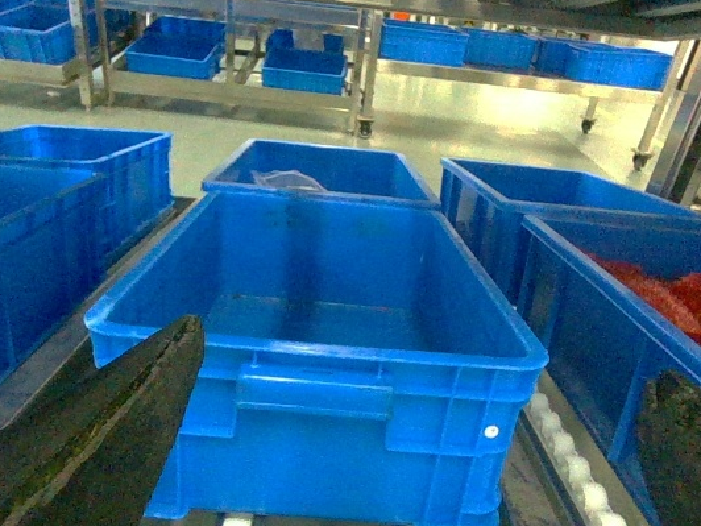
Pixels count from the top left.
### At which pixel can you see an empty crate, and how far away, in cm?
[327, 318], 75.1 cm

### Length of the straight line joining pixel [688, 508] and pixel [158, 161]?
Roughly 108.4 cm.

### Say whether pixel [170, 339] sits closer to the lens than pixel [56, 129] does. (yes/no)
Yes.

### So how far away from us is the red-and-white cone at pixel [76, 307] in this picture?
I don't see a red-and-white cone.

